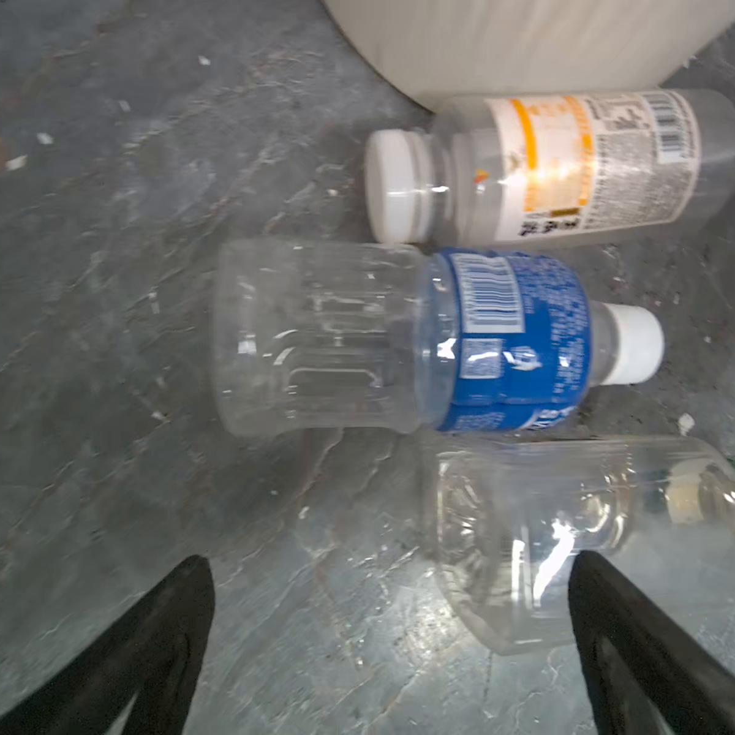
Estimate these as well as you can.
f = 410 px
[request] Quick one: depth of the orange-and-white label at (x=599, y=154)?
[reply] 5.9 inches
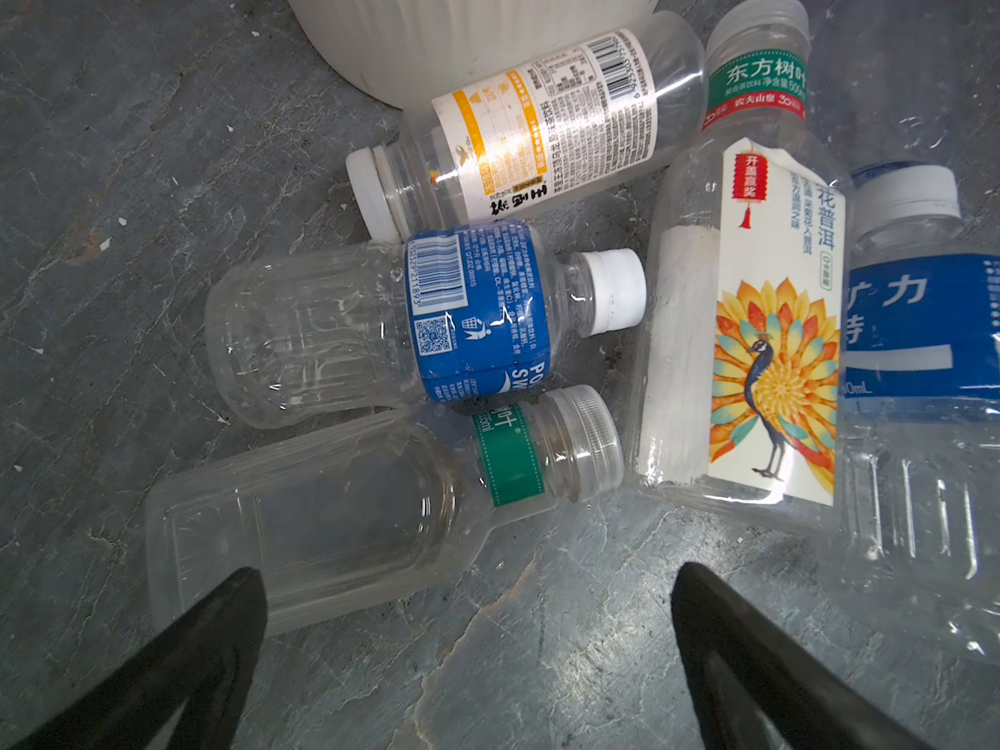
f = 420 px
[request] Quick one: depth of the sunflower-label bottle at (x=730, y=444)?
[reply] 5.0 inches
